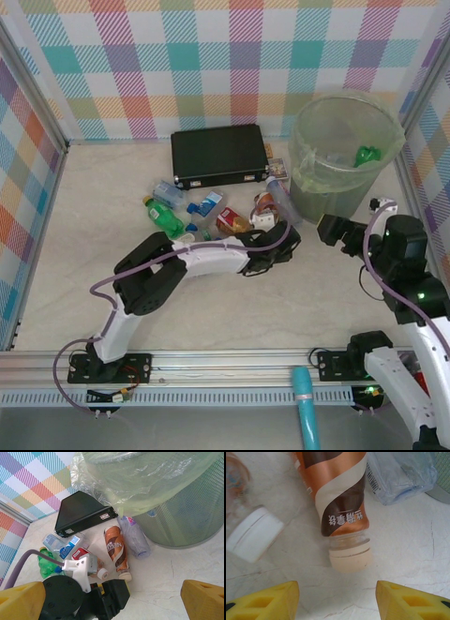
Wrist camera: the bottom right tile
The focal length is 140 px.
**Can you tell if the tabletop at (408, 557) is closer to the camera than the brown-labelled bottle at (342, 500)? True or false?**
False

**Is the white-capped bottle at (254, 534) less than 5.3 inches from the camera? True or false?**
True

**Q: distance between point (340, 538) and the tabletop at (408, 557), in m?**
0.094 meters

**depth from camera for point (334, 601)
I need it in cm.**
11.6 centimeters

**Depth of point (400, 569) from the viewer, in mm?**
142 millimeters

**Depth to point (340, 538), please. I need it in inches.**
3.7 inches

